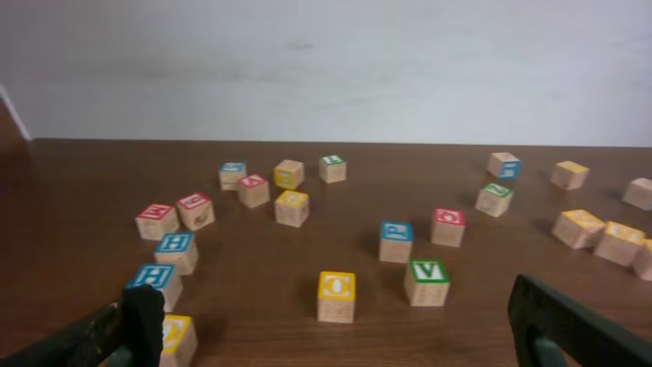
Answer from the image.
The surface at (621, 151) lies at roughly 62cm from the camera.
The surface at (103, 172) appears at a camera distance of 53cm.
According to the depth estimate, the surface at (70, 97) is 62cm from the camera.
